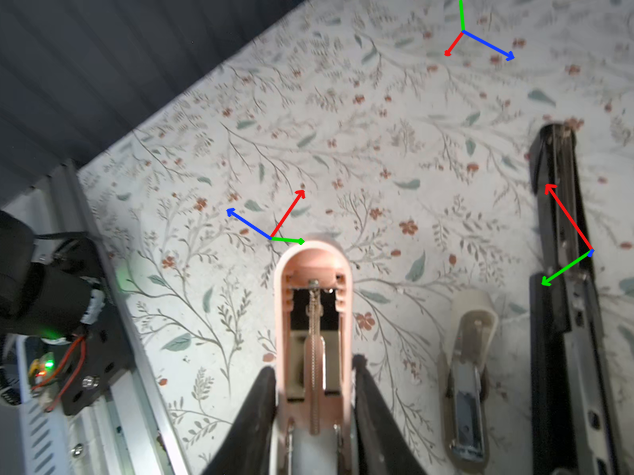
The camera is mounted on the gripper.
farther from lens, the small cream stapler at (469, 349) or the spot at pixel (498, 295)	The spot at pixel (498, 295).
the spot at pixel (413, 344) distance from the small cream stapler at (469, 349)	5 cm.
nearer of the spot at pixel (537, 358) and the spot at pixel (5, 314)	The spot at pixel (537, 358).
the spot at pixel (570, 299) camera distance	18 cm.
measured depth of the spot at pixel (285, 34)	48 cm.
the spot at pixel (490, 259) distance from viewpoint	23 cm.
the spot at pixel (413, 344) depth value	22 cm.
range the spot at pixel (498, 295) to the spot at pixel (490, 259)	3 cm.
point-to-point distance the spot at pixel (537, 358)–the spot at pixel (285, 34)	57 cm.
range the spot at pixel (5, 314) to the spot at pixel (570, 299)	43 cm.
